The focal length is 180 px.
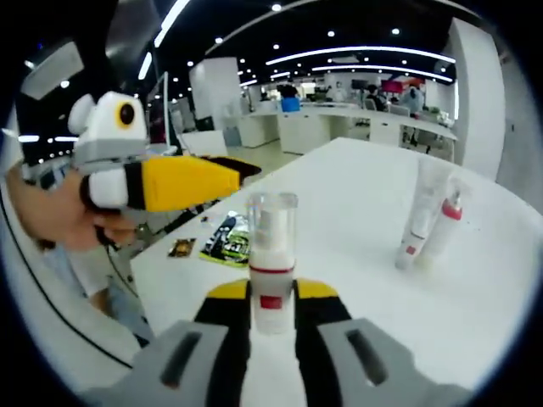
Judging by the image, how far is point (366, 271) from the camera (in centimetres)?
25.2

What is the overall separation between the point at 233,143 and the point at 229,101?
116.4 cm

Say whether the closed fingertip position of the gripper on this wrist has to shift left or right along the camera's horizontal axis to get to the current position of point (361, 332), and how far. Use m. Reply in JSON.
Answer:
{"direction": "right", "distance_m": 0.025}

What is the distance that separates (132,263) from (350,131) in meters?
4.738

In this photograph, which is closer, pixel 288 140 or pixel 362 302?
pixel 362 302

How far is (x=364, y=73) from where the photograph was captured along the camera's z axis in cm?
413.6

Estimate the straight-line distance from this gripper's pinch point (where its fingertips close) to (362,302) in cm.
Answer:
17.5

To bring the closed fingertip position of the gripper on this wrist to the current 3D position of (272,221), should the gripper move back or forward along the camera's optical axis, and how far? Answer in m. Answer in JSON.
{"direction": "back", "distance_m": 0.033}

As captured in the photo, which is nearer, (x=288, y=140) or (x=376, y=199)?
(x=376, y=199)

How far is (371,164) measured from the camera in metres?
0.604

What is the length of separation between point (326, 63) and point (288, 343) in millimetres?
6598

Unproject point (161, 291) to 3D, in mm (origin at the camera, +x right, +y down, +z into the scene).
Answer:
(-215, 173, 261)

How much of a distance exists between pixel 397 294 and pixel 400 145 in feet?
8.510

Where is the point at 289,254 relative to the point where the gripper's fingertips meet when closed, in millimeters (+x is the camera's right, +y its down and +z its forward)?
(-2, -25, -28)

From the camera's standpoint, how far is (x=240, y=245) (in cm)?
35.0

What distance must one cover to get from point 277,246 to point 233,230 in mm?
315

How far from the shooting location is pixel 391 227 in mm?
322

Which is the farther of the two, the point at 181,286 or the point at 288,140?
the point at 288,140

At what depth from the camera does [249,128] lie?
3417mm

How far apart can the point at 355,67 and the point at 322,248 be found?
6.497 metres

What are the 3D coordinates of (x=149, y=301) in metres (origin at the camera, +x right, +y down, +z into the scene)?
(-0.235, 0.191, 0.238)

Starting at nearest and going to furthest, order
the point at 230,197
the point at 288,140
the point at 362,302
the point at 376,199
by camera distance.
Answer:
the point at 362,302
the point at 376,199
the point at 230,197
the point at 288,140

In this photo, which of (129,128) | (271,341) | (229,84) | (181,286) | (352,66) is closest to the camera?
(129,128)

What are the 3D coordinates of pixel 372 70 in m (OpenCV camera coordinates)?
(3.265, -4.273, 3.904)

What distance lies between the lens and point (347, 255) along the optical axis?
29.0cm

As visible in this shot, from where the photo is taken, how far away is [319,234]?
0.349 metres

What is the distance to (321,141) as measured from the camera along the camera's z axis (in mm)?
2476
